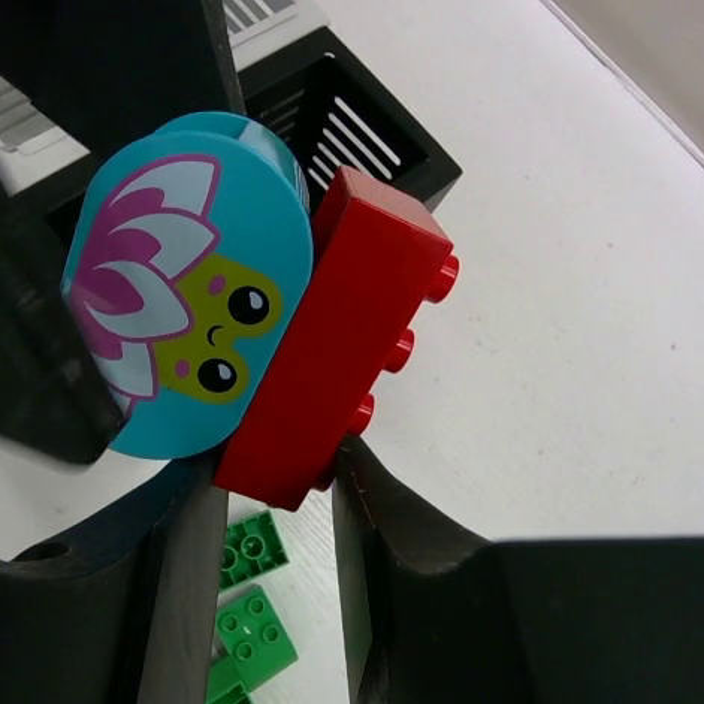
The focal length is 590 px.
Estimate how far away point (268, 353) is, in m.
0.106
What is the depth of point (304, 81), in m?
0.304
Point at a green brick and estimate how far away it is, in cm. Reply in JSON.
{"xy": [254, 637], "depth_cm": 31.1}
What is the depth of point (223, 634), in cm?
30.8
